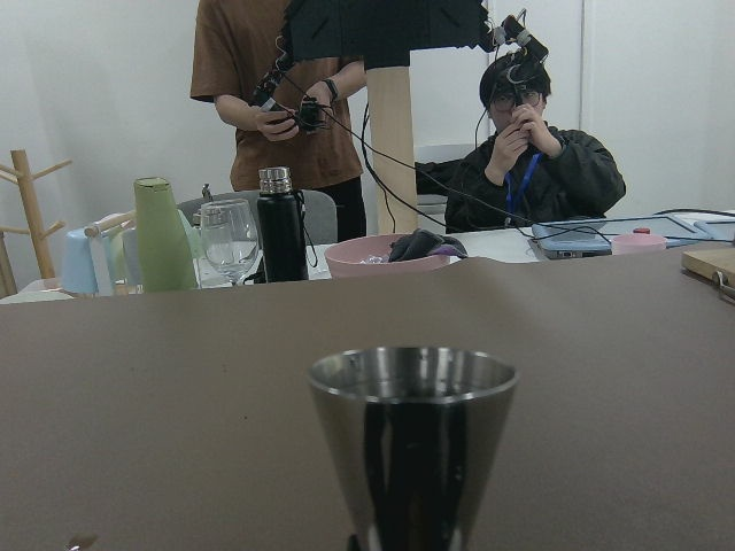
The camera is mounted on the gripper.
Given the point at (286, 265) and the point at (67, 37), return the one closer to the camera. point at (286, 265)
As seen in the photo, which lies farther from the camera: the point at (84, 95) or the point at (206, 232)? point at (84, 95)
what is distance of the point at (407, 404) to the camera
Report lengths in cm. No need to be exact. 14
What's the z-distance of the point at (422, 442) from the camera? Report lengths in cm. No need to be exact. 15
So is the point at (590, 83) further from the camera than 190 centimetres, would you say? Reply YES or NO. YES
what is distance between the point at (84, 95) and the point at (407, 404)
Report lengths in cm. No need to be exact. 272
